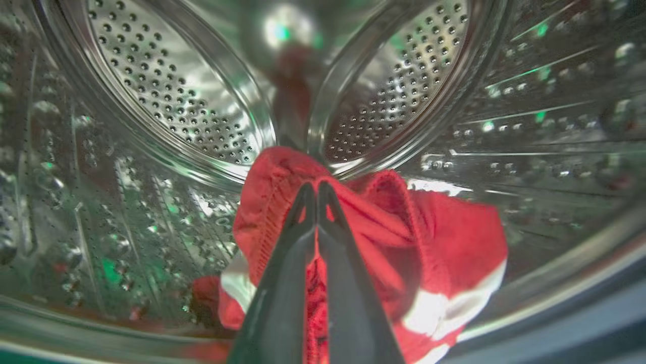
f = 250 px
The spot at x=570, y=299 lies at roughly 14 centimetres from the camera.
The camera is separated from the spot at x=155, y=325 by 17 centimetres.
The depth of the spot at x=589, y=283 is 14 centimetres.
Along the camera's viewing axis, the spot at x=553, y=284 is 15 centimetres out.
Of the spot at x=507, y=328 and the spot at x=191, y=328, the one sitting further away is the spot at x=191, y=328.
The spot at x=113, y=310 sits 15 centimetres from the camera.
